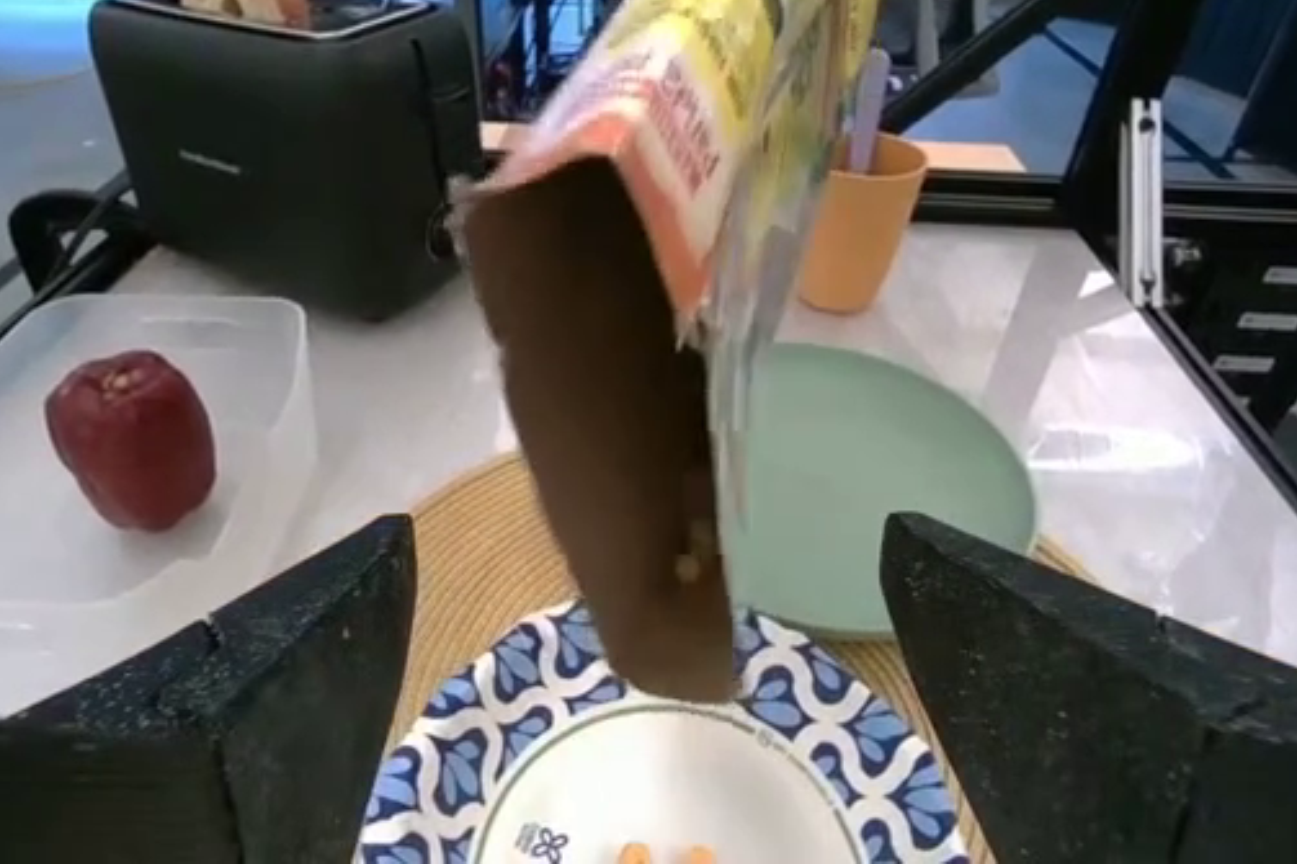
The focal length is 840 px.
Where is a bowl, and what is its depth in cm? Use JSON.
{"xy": [645, 787], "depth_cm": 29.9}
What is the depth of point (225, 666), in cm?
6.6
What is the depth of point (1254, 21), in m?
3.092
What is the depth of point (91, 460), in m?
0.361
